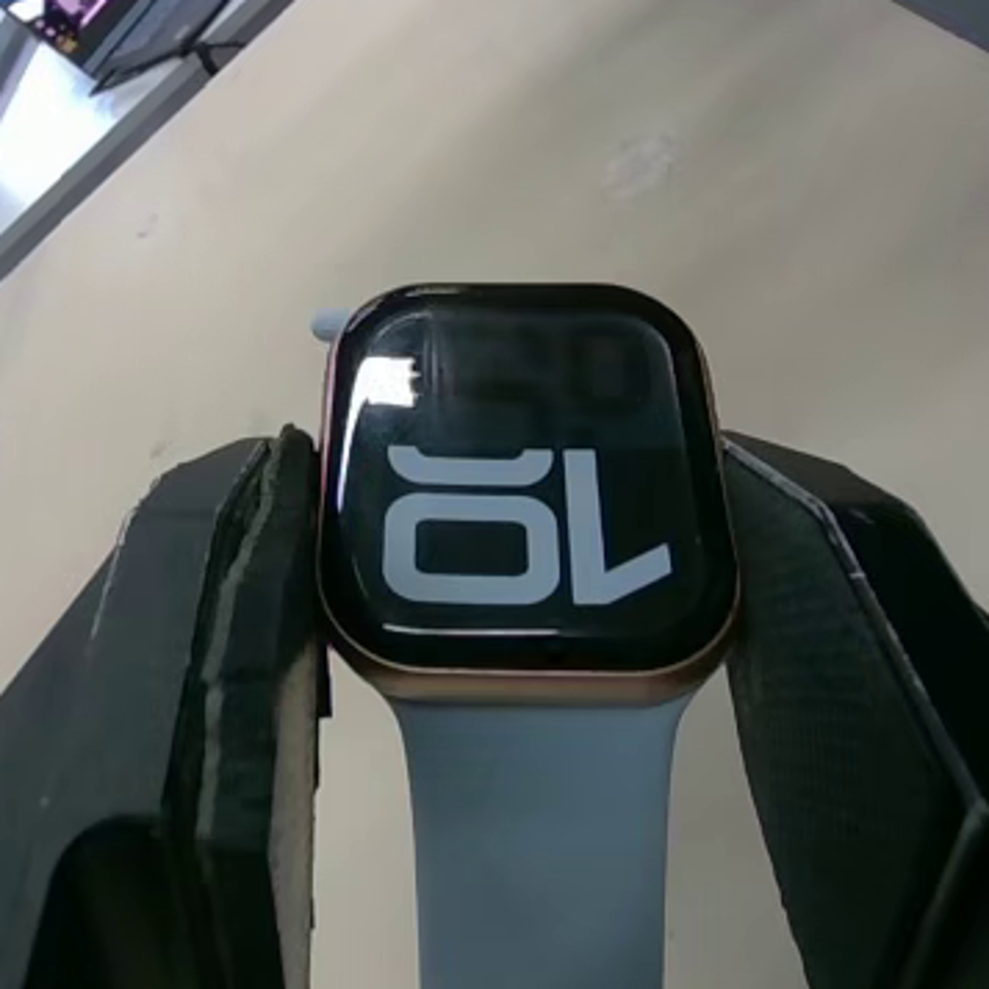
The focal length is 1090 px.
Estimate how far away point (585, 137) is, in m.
0.38
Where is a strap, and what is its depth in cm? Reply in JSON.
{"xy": [541, 799], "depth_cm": 8.6}
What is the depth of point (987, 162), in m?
0.23
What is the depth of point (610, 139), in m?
0.37
